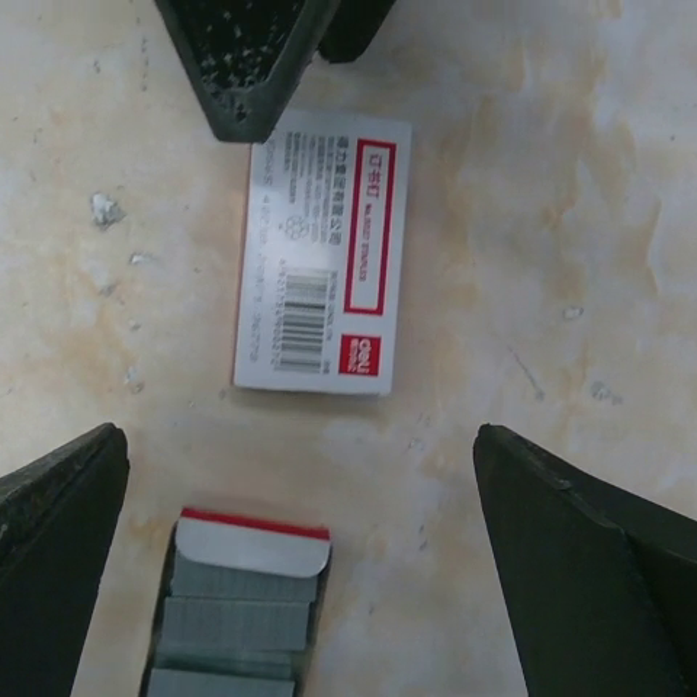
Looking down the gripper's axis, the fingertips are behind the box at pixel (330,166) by 52 mm.
